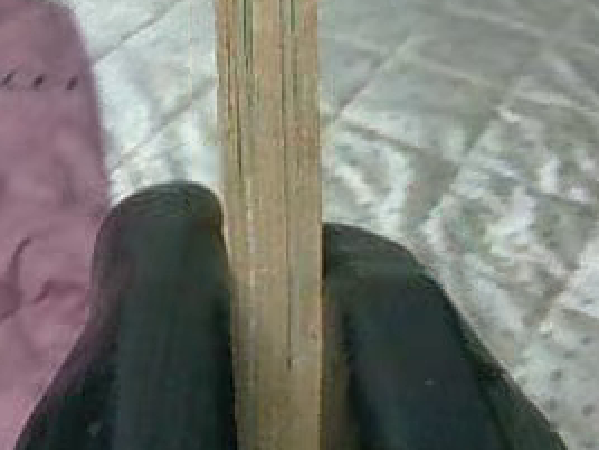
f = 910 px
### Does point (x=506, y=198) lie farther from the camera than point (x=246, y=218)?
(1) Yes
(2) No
1

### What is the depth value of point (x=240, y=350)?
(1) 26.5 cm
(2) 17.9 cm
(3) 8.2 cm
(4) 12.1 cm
3

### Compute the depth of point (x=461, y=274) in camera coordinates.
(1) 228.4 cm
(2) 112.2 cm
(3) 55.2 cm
3

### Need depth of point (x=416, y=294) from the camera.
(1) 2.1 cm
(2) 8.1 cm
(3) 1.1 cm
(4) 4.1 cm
2

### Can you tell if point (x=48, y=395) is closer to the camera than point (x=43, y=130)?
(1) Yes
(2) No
1

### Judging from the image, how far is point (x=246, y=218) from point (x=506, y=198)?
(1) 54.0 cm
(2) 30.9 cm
1

